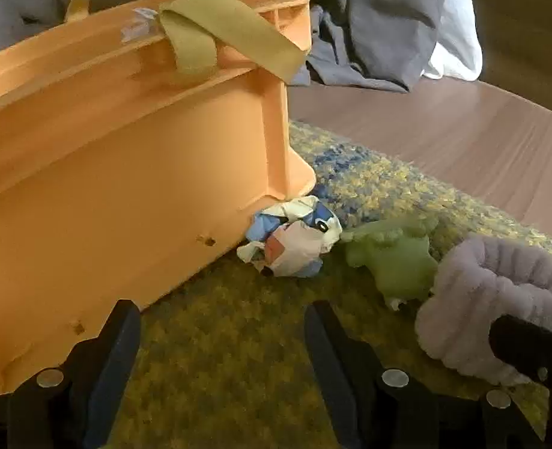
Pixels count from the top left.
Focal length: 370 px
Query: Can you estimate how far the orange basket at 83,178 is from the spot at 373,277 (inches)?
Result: 6
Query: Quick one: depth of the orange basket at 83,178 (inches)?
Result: 6
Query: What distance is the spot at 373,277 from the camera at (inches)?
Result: 8
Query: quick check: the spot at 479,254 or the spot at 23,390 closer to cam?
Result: spot at 23,390
